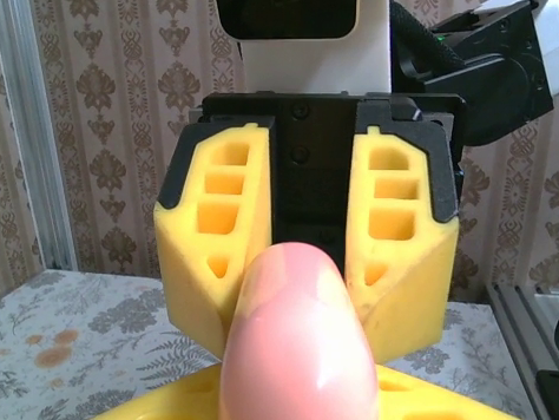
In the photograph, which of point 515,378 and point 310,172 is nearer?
point 310,172

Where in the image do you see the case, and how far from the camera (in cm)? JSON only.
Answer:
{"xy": [302, 388], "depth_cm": 5.3}

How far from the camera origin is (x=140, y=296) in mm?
681

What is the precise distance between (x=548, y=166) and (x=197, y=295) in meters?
0.647

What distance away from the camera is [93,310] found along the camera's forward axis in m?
0.647

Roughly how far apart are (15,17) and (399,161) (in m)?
0.775

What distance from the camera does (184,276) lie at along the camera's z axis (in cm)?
10.2

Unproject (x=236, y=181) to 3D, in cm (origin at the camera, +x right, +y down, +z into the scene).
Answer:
(-1.1, -0.7, 12.0)

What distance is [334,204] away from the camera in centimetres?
16.3

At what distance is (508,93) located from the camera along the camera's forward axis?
0.220 metres

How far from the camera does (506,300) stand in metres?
0.637

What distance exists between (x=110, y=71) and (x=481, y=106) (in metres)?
0.636

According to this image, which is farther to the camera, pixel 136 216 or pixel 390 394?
pixel 136 216

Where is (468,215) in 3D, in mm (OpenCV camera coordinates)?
(274, 8, 659)

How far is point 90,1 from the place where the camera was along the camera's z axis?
68.9cm

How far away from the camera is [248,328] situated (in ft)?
0.208

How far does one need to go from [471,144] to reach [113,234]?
699mm
